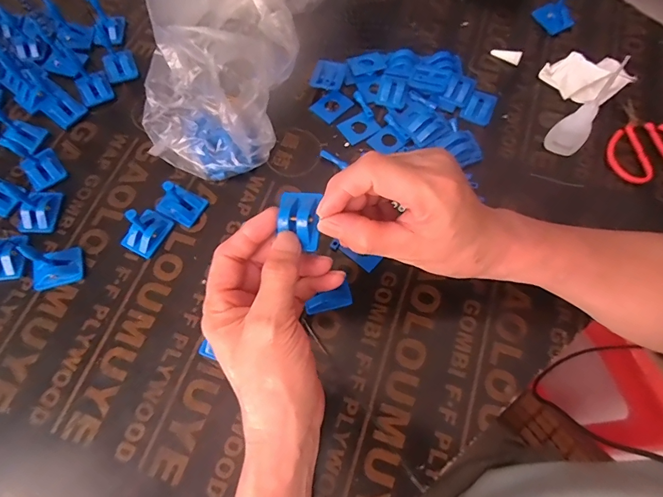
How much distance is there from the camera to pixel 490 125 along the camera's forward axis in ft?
1.517

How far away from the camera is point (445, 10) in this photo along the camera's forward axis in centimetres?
53.8

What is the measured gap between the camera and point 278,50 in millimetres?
453

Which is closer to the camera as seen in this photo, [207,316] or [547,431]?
[207,316]

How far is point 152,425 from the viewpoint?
0.345m

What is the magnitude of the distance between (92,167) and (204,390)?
269mm

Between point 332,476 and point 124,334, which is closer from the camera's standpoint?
point 332,476

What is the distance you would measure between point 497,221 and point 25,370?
41.4 cm

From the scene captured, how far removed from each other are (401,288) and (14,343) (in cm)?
35.6

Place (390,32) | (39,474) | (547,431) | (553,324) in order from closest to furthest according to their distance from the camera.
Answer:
(39,474), (553,324), (390,32), (547,431)

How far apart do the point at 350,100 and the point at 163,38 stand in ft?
0.670

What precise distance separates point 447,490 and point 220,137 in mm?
489

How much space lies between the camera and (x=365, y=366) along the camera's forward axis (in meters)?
0.366

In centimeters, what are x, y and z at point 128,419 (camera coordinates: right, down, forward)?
(-17.1, 14.5, 34.5)

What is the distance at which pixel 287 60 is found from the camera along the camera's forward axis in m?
0.450

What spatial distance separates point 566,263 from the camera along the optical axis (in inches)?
12.52

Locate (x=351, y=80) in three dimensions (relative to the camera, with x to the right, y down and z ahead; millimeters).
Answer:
(24, -200, 490)

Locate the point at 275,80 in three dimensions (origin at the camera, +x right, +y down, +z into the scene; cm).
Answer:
(-6.2, -18.8, 45.8)

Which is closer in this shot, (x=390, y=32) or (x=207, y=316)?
(x=207, y=316)

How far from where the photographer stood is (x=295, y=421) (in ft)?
0.831

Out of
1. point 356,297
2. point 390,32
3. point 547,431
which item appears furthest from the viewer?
point 547,431

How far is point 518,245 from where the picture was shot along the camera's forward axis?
0.303 m

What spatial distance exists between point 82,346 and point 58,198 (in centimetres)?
15.9
